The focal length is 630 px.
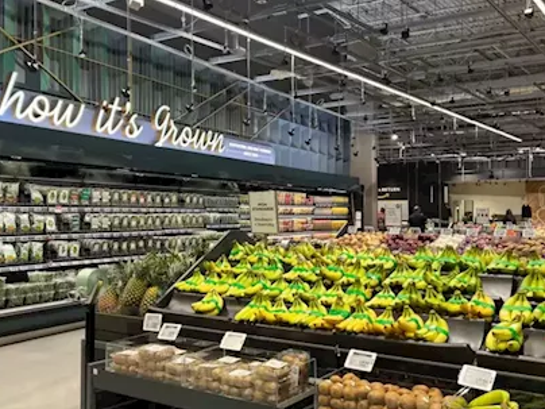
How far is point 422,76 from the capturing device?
15.9m

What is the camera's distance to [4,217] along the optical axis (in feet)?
25.7

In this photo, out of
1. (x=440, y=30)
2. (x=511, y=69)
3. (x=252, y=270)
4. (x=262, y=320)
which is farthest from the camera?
(x=511, y=69)

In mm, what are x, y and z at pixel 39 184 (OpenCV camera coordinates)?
(-3196, -277, 8499)

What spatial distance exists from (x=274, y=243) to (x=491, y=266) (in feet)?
7.58

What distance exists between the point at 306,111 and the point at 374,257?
40.7 ft

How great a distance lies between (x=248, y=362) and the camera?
11.2ft

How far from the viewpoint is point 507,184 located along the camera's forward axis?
30273 mm

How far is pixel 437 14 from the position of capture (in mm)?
12114

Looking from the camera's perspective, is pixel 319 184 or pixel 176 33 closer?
pixel 176 33

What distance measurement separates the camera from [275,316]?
360 cm

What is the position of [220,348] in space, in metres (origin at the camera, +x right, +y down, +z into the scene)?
(-0.30, 0.84, 3.68)

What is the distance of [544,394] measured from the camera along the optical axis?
2.74 meters

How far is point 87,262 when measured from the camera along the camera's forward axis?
9005mm

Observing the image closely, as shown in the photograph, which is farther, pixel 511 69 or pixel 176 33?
pixel 511 69

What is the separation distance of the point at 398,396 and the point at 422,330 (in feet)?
1.65

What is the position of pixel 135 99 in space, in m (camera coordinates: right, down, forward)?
(-2.49, -1.91, 11.33)

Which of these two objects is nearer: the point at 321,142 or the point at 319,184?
the point at 319,184

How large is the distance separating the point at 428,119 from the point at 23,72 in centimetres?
1421

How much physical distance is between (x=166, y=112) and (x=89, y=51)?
169 centimetres

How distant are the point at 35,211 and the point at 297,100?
8832 millimetres

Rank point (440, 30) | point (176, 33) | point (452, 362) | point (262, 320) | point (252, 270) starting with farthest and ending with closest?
point (440, 30) > point (176, 33) > point (252, 270) > point (262, 320) > point (452, 362)

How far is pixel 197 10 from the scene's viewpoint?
7172mm
